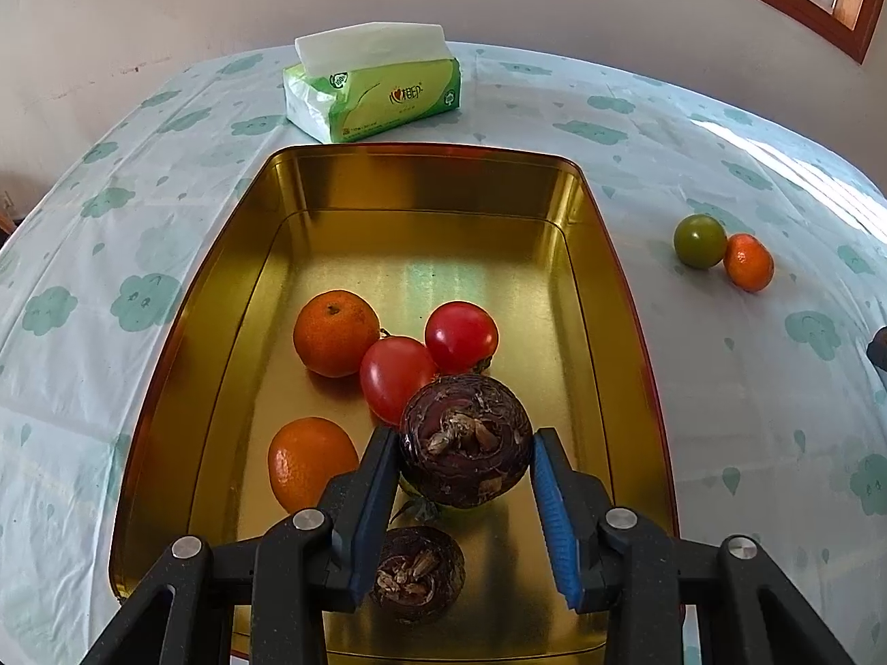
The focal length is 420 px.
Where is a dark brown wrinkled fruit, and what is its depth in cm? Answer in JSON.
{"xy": [466, 430], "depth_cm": 10.5}
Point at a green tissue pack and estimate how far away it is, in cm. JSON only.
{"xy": [367, 80], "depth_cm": 27.3}
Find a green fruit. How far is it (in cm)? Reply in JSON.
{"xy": [701, 236], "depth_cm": 22.8}
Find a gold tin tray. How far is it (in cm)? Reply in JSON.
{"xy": [413, 227], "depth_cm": 24.4}
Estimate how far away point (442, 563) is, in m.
0.121
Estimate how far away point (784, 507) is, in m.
0.154
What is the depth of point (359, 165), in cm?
21.9
